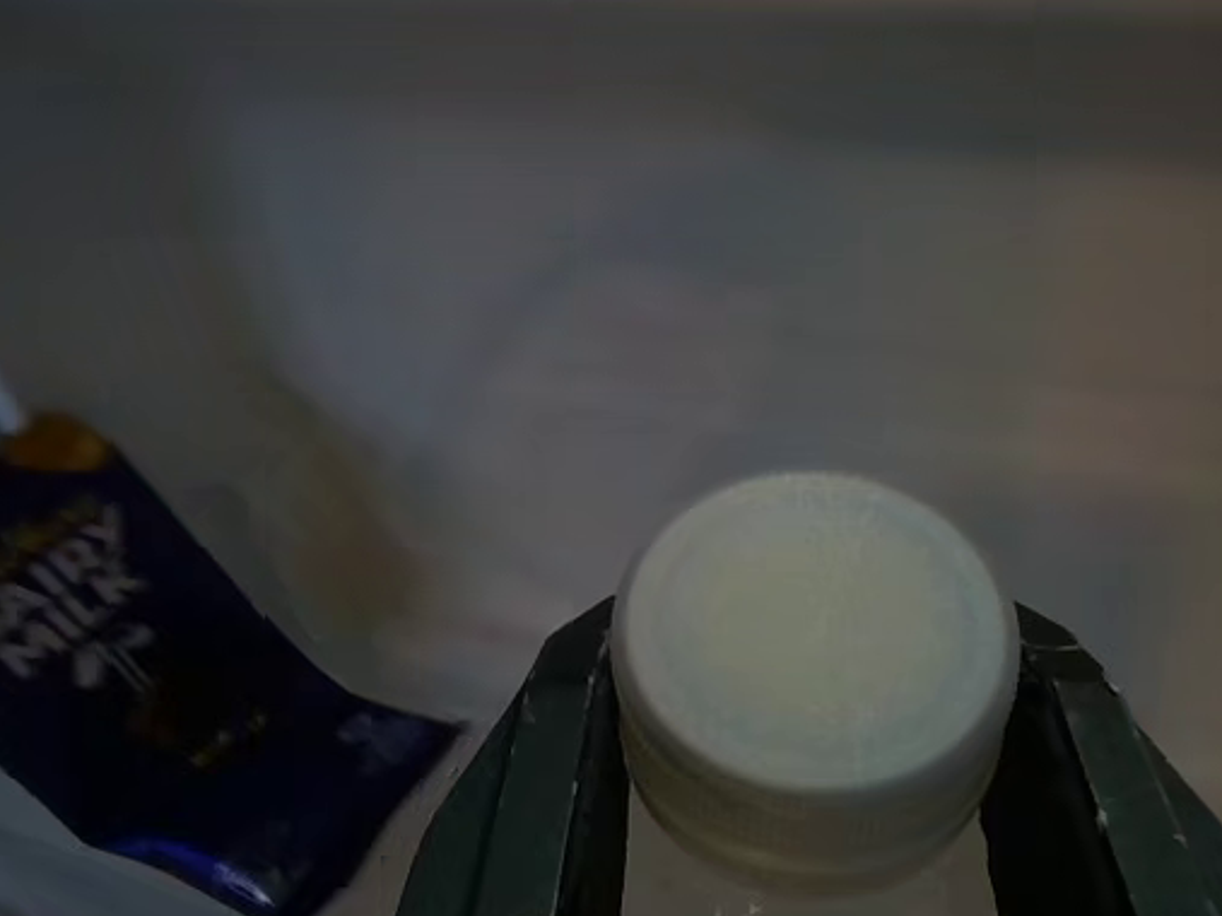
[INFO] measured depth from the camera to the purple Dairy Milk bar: 16.1 centimeters
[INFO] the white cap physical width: 3.2 centimeters
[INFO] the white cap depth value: 8.2 centimeters
